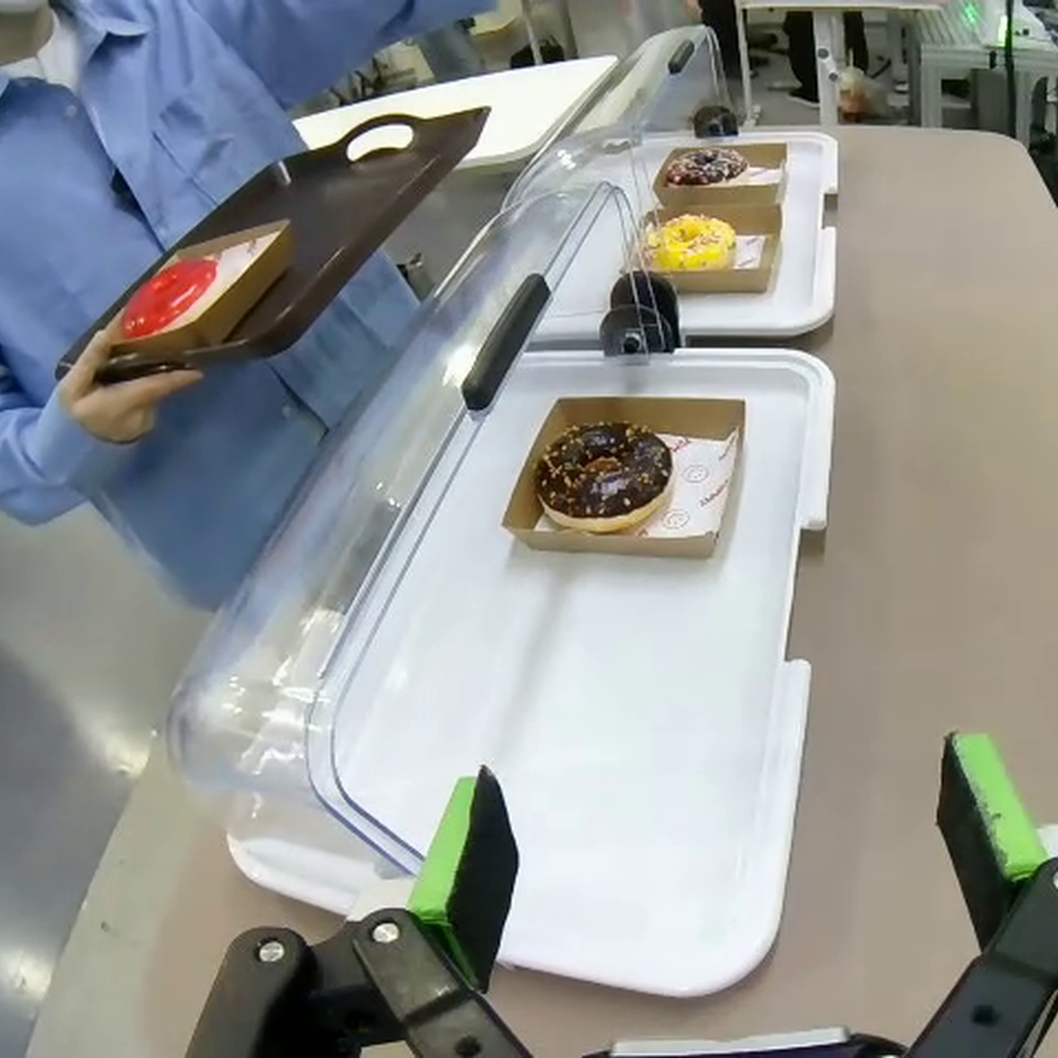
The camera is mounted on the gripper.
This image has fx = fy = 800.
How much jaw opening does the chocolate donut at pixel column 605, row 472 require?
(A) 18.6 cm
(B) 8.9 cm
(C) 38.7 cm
(B)

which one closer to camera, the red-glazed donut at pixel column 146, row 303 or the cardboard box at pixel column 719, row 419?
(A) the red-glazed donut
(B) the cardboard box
(A)

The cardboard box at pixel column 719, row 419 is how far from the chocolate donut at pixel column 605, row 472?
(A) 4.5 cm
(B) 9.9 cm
(B)

